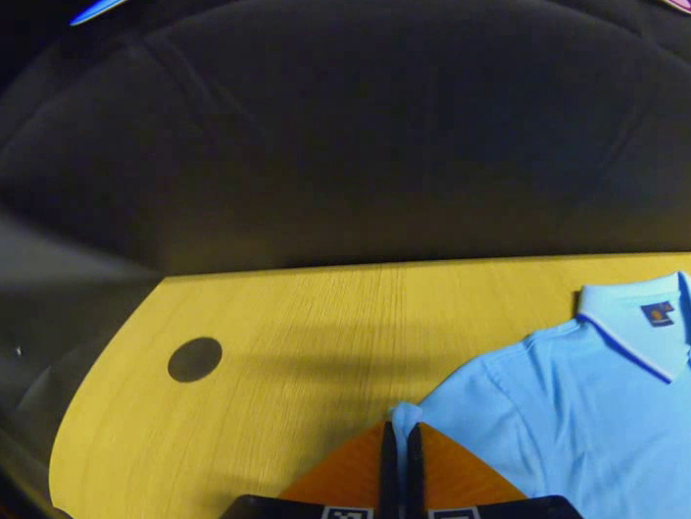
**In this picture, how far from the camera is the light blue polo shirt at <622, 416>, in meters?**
~0.112 m

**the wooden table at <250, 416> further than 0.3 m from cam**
No

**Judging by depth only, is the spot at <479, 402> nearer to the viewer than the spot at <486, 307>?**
Yes

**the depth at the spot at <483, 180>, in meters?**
~0.199 m

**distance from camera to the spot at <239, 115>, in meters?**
~0.174 m

